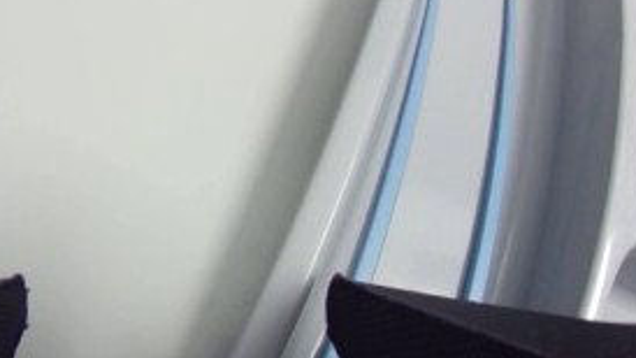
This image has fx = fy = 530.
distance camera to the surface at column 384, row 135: 18 cm
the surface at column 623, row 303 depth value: 16 cm
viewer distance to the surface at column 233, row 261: 16 cm
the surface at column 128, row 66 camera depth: 18 cm
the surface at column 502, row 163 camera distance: 19 cm
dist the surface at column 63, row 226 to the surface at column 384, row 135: 11 cm
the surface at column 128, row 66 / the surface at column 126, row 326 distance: 10 cm
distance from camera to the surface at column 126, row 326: 15 cm
